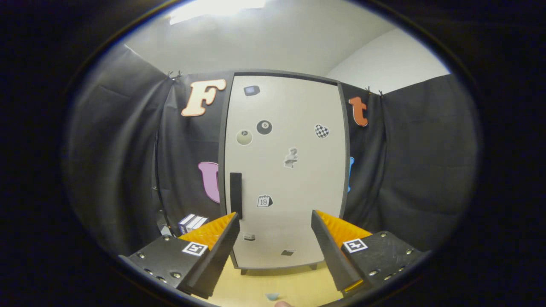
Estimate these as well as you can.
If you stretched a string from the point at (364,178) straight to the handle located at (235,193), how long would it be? About 919 millimeters.
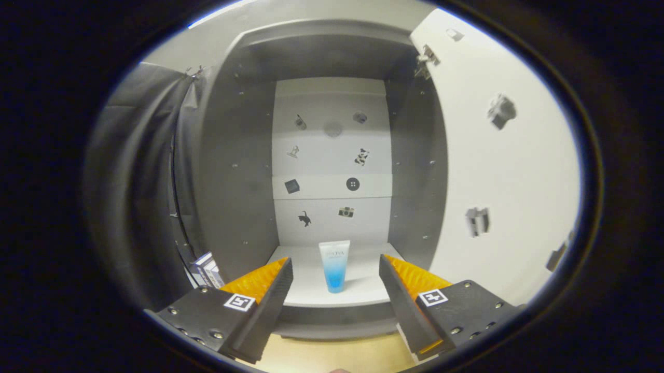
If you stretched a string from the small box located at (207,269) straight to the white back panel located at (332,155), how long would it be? About 584 millimeters.
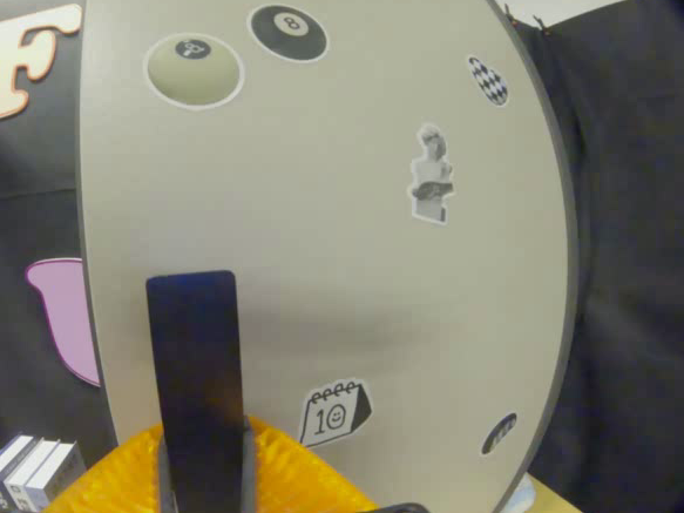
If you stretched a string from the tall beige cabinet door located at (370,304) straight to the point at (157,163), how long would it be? About 117 millimeters.
